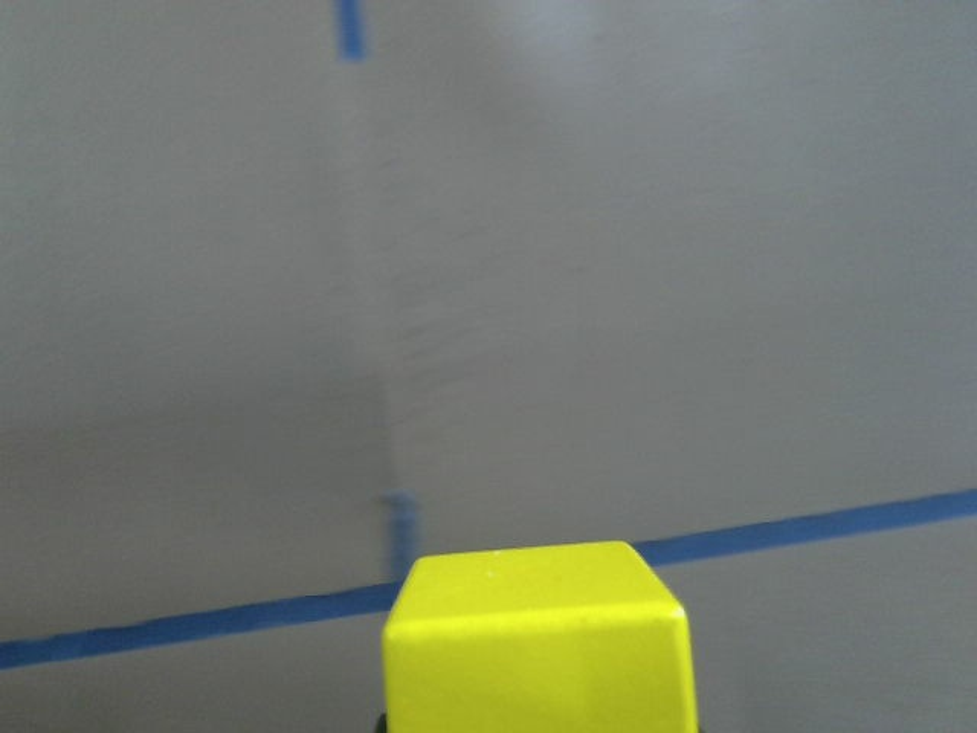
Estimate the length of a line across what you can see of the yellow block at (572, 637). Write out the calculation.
True size ≈ 4.9 cm
Opposite edges: (383, 637), (689, 637)
Size in the image = 689 − 383 = 306 px
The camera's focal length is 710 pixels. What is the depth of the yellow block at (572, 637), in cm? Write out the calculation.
Depth = focal length × true size / size in the image = 710 × 4.9 / 306 = 11.4 cm
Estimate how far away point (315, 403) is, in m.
0.266
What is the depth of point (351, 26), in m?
0.278
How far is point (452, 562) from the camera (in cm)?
14.5
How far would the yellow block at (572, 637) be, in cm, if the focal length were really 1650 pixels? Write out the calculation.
Depth = focal length × true size / size in the image = 1650 × 4.9 / 306 = 26.4 cm
